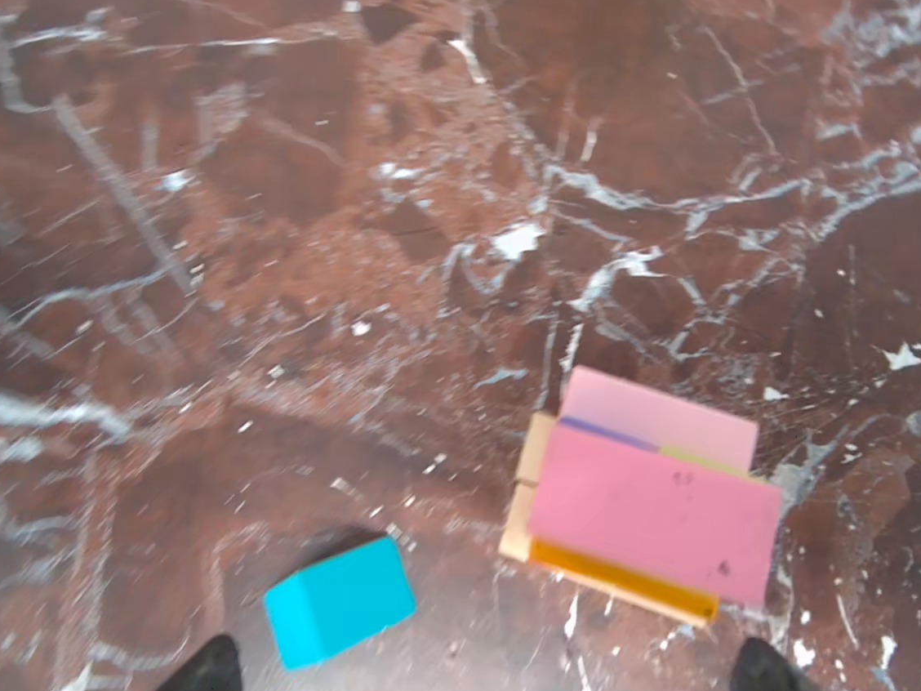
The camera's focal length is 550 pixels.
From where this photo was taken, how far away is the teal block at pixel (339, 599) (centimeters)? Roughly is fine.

20

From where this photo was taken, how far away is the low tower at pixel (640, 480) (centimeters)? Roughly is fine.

15

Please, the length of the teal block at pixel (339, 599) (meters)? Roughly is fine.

0.05

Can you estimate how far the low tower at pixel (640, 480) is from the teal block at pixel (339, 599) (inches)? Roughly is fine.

5

